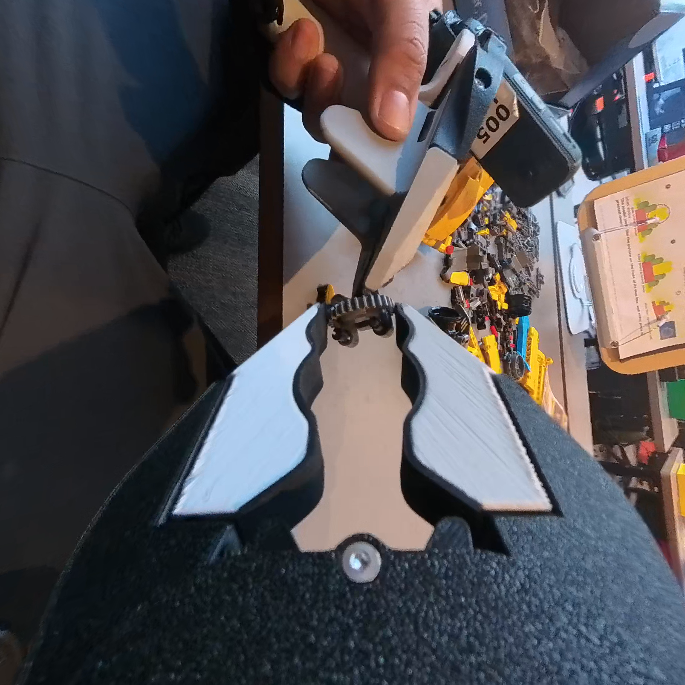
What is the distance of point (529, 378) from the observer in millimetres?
444

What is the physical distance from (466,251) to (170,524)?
14.66 inches

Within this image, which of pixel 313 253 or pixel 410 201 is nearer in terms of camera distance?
pixel 410 201

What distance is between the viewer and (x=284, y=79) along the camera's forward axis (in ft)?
0.532

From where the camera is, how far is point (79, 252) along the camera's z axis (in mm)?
230

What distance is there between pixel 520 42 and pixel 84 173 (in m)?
0.470

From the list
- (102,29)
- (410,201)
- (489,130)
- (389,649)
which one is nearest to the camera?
(389,649)

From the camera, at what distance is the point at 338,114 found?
14.1 centimetres

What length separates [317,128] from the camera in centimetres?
17.2

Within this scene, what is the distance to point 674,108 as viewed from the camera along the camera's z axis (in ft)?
6.687

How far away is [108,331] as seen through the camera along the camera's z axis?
0.770 ft

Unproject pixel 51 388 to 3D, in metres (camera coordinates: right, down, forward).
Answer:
(-0.166, 0.026, 0.209)

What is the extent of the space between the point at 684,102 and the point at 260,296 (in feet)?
10.493

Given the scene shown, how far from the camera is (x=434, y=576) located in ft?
0.163

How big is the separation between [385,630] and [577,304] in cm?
81.8

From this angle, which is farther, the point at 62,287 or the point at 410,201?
the point at 62,287

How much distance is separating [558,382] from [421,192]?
0.578m

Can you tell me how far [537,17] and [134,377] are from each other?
0.549m

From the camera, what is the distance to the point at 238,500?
0.214 ft

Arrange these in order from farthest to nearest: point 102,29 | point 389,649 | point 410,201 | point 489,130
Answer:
1. point 102,29
2. point 489,130
3. point 410,201
4. point 389,649

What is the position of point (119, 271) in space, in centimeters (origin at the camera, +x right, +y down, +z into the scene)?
(-15.3, -5.0, 24.8)

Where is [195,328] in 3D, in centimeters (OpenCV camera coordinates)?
(-11.9, -1.2, 28.9)
